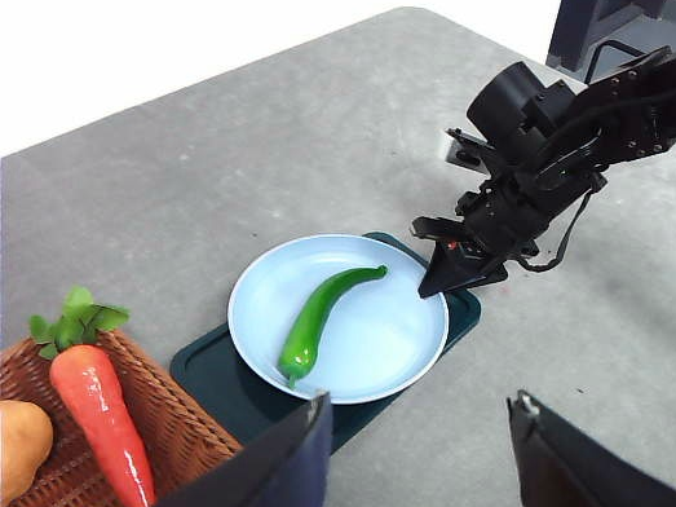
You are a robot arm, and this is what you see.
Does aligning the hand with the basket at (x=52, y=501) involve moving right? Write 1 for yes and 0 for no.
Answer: 0
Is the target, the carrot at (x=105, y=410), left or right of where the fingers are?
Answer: left
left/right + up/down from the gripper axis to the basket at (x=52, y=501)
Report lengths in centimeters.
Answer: 26.8 cm left, then 21.7 cm down
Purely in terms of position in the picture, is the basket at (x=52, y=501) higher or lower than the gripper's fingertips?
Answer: lower
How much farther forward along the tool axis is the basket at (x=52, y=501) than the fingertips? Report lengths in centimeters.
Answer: 23.0 cm
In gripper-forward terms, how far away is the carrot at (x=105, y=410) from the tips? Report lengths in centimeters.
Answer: 25.4 cm
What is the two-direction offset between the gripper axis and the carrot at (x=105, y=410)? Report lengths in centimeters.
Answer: 22.9 cm left, then 15.7 cm down
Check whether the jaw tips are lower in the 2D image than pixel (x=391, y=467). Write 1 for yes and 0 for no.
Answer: 0
